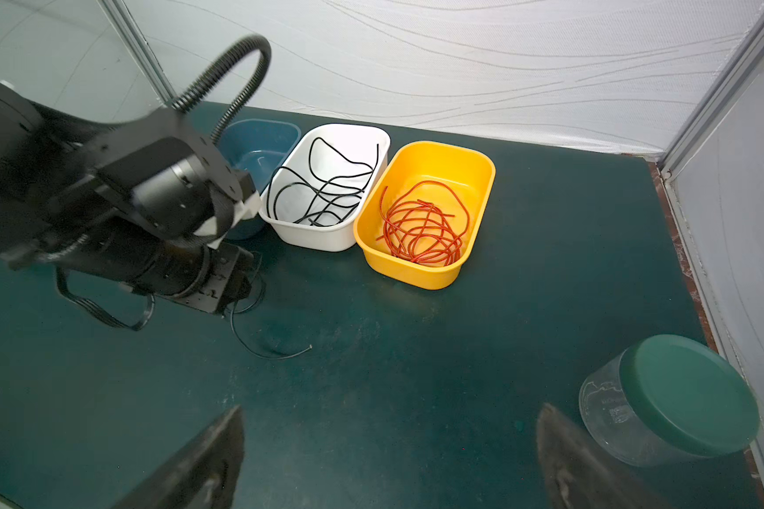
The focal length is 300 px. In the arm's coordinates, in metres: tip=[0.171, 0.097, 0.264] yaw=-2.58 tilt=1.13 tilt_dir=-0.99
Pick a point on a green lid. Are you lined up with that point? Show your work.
Green lid: at (671, 401)
Going straight down, the gripper lands at: (403, 478)
Offset right in the picture ≈ 0.204 m
Offset up in the picture ≈ 0.035 m
Picture right, in the arm's axes = (cos(yaw), sin(yaw)) = (cos(-2.58), sin(-2.58)) = (-0.846, -0.533)
Picture up, in the arm's axes = (-sin(yaw), cos(yaw)) = (0.533, -0.846)
Move = offset right * picture right + offset up * picture up = 0.204 * (-0.846, -0.533) + 0.035 * (0.533, -0.846) = (-0.154, -0.138) m
Target = tip + move = (0.171, 0.097) + (-0.154, -0.138) = (0.017, -0.041) m
Length of the move = sqrt((-0.154)^2 + (-0.138)^2) = 0.207 m
Lined up (within 0.02 m)? 0.207 >= 0.02, so no
